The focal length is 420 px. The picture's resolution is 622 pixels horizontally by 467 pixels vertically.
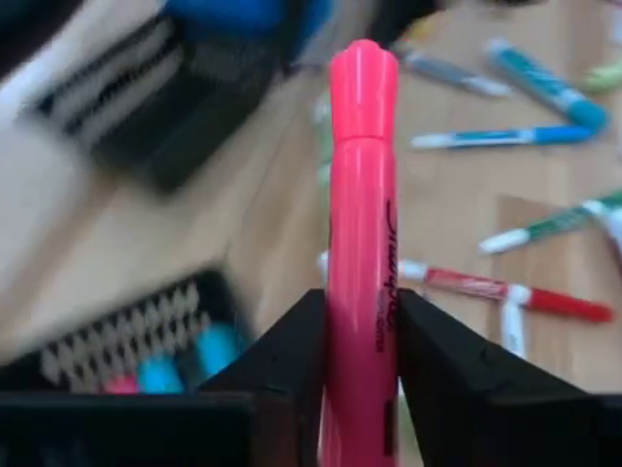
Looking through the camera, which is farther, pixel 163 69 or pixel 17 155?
pixel 163 69

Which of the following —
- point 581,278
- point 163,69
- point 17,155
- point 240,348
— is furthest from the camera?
point 163,69

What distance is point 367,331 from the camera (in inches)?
3.59

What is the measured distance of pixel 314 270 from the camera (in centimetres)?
25.8

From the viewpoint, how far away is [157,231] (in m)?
0.28

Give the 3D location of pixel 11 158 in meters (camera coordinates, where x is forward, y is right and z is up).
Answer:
(0.313, -0.220, 0.055)

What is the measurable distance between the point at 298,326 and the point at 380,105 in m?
0.06

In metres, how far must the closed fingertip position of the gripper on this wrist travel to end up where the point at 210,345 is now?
0.12

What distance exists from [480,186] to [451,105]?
3.37 inches

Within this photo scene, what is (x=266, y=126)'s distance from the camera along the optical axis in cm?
32.9

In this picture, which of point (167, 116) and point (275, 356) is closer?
point (275, 356)

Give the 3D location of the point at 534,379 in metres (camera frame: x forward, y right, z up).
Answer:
(0.061, 0.033, -0.022)

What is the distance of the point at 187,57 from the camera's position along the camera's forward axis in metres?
0.37

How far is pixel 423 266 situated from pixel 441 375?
0.599 ft

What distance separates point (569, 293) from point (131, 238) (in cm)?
27.4

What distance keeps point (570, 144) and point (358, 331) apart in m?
0.31

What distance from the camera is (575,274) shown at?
253 millimetres

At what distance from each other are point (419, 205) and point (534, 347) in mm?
112

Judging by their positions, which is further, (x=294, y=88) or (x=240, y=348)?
(x=294, y=88)

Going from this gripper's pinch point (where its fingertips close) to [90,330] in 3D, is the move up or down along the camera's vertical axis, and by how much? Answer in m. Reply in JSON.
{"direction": "down", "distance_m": 0.023}

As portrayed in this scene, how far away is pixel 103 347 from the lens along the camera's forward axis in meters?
0.19

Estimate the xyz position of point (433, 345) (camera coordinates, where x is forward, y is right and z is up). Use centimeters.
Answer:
(7.5, 2.2, -2.0)

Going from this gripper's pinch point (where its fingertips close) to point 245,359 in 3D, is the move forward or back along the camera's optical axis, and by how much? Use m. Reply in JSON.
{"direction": "back", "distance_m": 0.041}

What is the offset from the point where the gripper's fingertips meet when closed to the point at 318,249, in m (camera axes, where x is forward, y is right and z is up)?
(0.157, -0.009, 0.010)

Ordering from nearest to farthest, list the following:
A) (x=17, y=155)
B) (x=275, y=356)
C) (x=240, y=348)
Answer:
(x=275, y=356) → (x=240, y=348) → (x=17, y=155)

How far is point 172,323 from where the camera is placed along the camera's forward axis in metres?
0.20

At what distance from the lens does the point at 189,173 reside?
30.2cm
